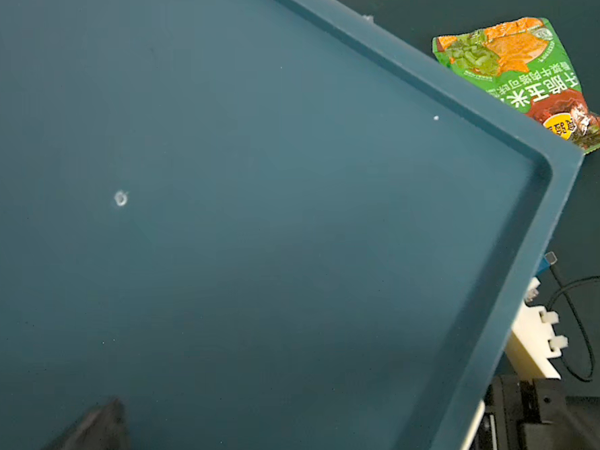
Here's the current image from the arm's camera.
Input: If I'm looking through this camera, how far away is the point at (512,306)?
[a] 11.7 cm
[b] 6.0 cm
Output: a
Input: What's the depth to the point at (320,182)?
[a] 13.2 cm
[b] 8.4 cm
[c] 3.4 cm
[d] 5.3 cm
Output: a
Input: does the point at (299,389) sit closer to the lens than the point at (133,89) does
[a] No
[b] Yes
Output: b
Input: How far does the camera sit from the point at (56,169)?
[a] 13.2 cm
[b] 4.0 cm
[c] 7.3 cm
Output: a
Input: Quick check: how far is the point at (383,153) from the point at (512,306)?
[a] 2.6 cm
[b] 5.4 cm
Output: b
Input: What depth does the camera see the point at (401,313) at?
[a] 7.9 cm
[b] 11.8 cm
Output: b
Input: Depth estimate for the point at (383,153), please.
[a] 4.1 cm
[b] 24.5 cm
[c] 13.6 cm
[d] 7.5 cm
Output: c
